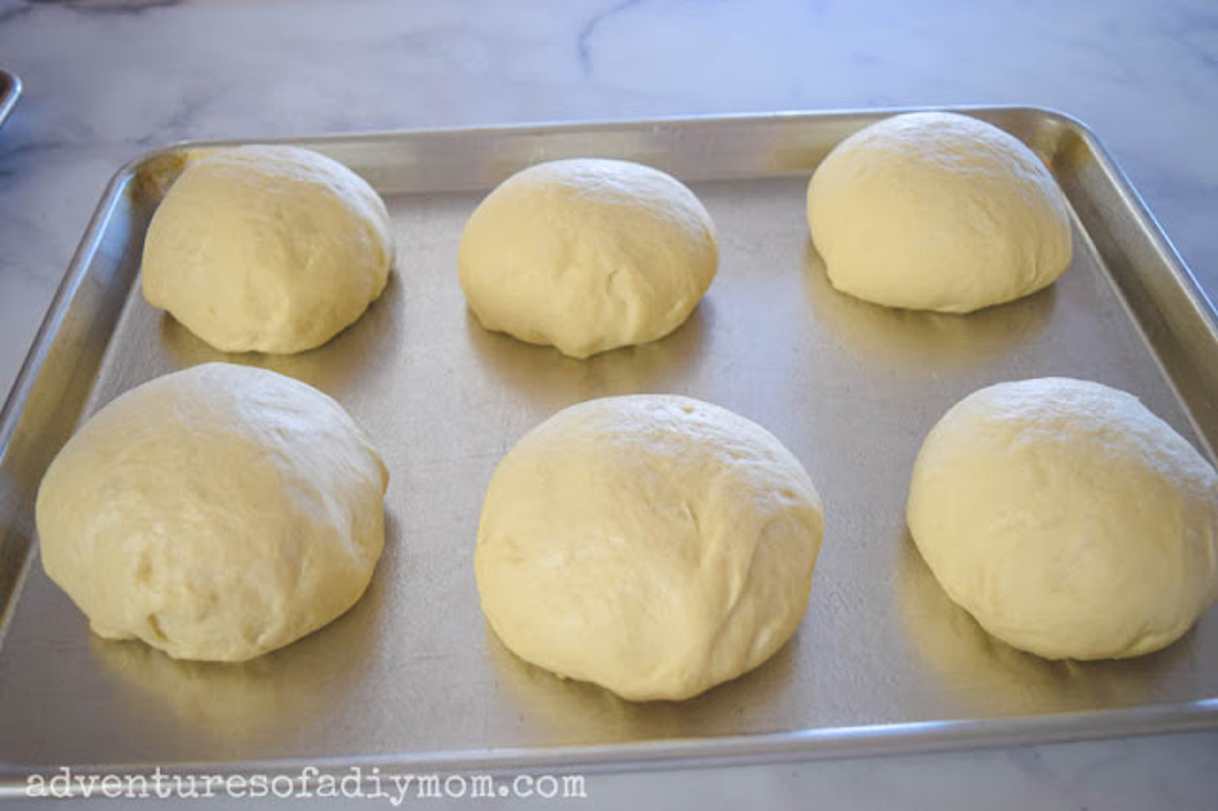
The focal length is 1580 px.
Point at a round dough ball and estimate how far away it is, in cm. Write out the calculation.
Pixel: (214, 513)
Opposite edges: (39, 532), (381, 494)
Size in pixels = √((381 - 39)² + (532 - 494)²) = 344 px
Real size ≈ 11.0 cm
Depth = focal length × real size / size in pixels = 1580 × 11.0 / 344 = 50.5 cm
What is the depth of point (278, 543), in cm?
49.9
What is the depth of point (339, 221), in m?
0.609
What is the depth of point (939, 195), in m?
0.610
